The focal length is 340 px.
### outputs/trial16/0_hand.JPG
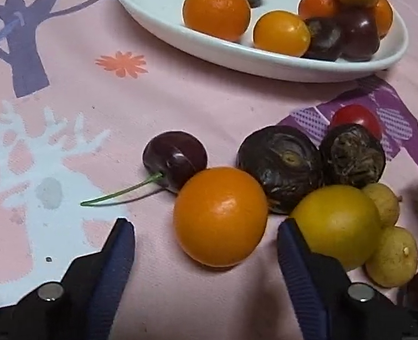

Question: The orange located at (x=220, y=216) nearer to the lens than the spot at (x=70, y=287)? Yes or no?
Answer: No

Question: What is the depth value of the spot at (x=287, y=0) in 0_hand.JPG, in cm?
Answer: Around 29.0 cm

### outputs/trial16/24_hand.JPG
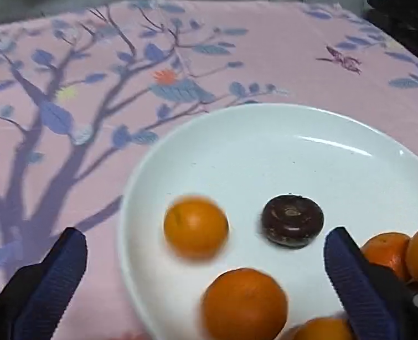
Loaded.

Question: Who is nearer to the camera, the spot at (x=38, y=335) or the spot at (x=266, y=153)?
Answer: The spot at (x=38, y=335)

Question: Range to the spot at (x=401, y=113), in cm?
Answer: Around 35.8 cm

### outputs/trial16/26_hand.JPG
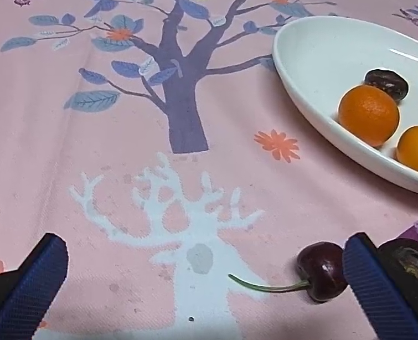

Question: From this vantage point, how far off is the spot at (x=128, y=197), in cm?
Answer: Around 19.2 cm

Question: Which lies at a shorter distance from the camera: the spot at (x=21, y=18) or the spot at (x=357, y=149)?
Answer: The spot at (x=357, y=149)

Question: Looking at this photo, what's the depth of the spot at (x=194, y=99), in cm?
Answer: Around 25.6 cm

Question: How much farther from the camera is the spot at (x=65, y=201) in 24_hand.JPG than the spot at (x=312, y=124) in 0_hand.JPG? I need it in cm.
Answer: 4.6 cm

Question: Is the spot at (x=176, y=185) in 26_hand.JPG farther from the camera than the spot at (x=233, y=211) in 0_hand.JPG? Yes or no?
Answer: Yes

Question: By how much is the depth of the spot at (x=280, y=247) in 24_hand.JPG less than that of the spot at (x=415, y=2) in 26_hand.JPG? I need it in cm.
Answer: 31.2 cm

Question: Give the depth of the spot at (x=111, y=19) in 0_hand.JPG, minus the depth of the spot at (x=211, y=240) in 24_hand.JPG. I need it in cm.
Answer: 4.2 cm

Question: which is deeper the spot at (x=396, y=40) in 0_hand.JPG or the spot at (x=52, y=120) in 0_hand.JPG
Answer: The spot at (x=396, y=40) in 0_hand.JPG

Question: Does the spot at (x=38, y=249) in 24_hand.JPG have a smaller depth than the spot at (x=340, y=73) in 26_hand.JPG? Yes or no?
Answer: Yes

